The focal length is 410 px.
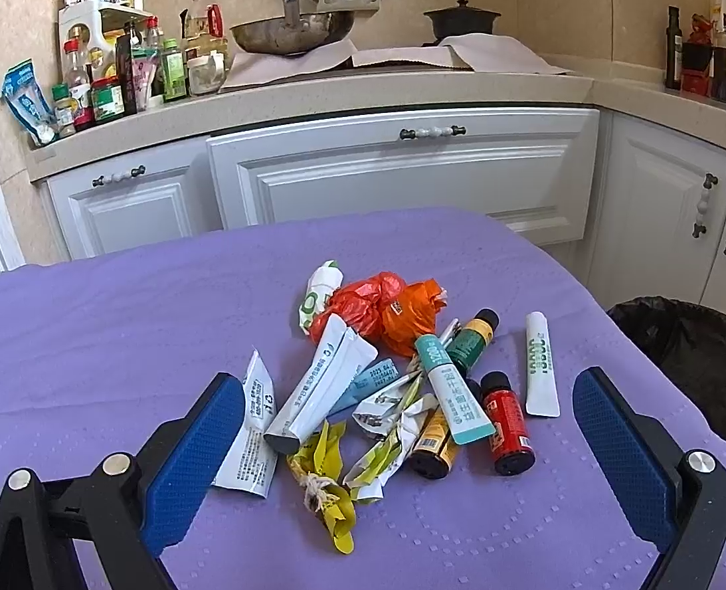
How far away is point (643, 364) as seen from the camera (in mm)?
253

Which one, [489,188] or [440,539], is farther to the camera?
[489,188]

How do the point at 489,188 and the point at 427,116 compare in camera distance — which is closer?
the point at 427,116

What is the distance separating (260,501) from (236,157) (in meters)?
0.572

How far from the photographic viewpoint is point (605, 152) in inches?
28.96

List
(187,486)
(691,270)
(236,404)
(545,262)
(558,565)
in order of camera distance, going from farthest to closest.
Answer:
(691,270) > (545,262) > (558,565) > (236,404) > (187,486)

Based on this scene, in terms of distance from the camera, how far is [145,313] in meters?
0.384

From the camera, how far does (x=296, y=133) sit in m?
0.635

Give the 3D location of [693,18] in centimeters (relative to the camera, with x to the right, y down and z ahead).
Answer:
(83.1, -70.1, 59.6)

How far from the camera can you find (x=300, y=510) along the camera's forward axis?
0.670 feet

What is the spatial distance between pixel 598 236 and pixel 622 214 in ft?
0.351

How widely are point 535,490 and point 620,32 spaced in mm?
1035

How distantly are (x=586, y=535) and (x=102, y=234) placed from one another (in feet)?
2.887

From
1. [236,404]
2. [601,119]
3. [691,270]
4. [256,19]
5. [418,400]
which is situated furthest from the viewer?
[256,19]

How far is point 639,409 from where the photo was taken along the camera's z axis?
0.218 metres

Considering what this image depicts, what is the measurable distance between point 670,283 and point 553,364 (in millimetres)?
580

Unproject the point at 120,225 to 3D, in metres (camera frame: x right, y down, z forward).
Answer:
(-0.490, -0.127, 0.704)

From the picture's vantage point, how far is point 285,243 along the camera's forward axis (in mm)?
476

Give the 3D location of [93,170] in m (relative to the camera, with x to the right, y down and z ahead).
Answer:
(-0.525, -0.223, 0.632)

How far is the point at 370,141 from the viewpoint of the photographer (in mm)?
662

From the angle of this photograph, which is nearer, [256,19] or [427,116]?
[427,116]

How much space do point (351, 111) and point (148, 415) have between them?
1.928 ft

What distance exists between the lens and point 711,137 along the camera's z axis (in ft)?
1.421
